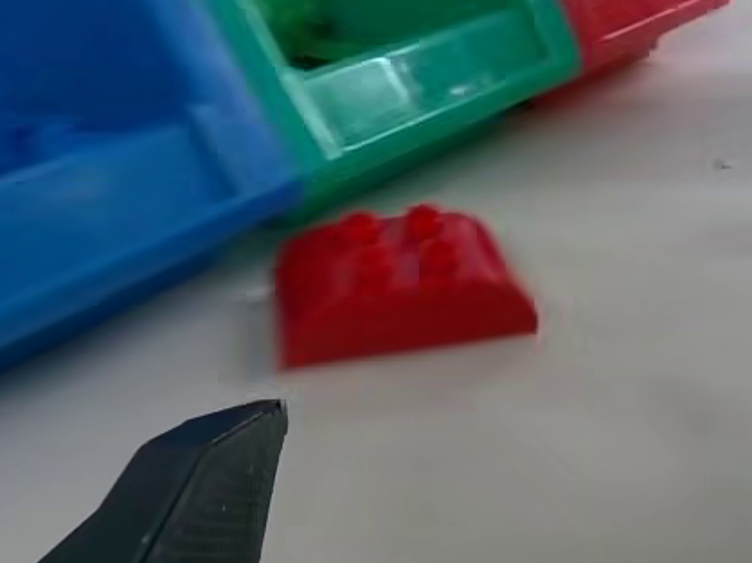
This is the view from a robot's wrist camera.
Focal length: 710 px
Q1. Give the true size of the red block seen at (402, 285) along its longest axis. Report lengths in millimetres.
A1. 59

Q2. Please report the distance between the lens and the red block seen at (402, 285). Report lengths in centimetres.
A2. 16.7

